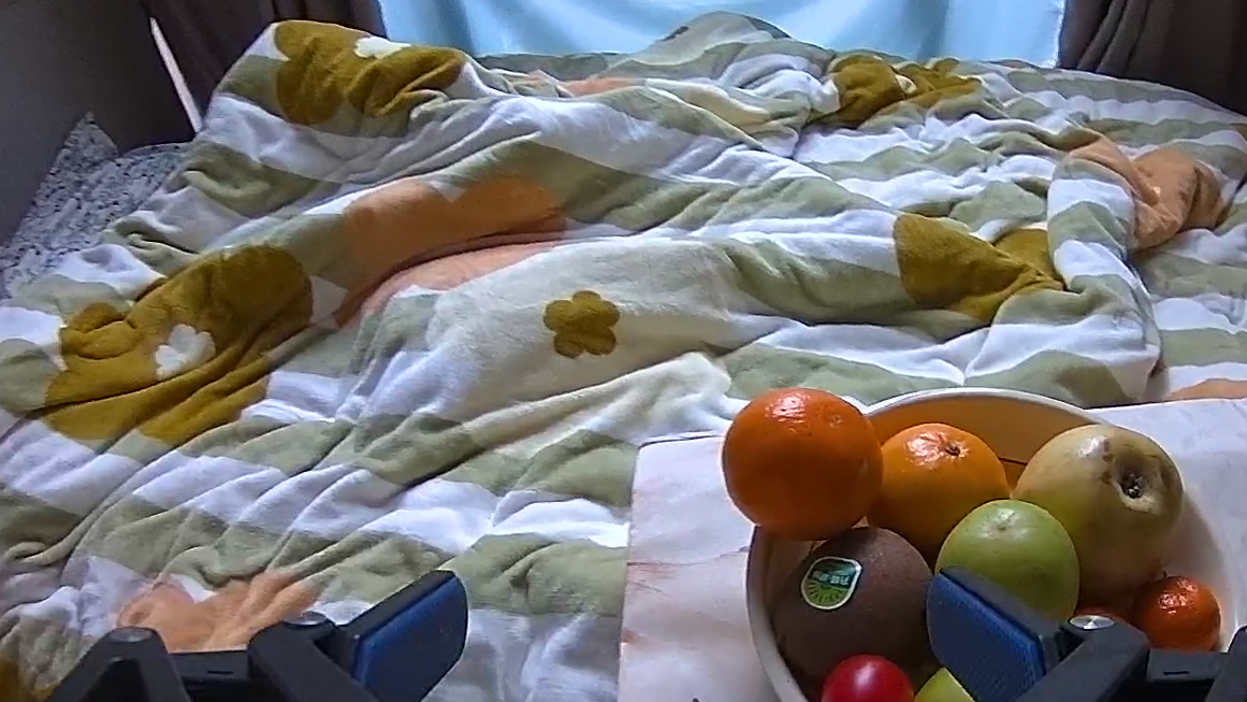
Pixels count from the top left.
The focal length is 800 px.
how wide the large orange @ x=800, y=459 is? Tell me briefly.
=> Around 0.055 metres across.
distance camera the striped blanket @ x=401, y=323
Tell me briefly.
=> Around 0.696 metres.
